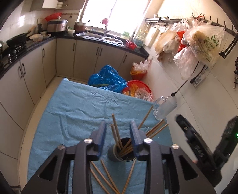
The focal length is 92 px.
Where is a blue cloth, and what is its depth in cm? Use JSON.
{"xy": [77, 107], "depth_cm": 39.5}
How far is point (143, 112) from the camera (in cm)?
53.2
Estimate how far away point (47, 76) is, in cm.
105.2
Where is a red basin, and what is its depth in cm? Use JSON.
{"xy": [138, 89], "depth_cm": 96.1}
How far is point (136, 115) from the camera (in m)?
0.495
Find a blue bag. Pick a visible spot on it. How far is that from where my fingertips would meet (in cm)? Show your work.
Where the fingertips would meet: pixel (118, 123), depth: about 13.1 cm
Blue bag: pixel (107, 79), depth: about 83.3 cm
Forward = object depth - fingertip depth = 83.3 - 13.1 = 70.2 cm
Right of the fingertips: about -10.3 cm
Down from the fingertips: about -22.1 cm
Total distance = sqrt(forward^2 + right^2 + down^2) = sqrt(70.2^2 + (-10.3)^2 + (-22.1)^2) = 74.3 cm
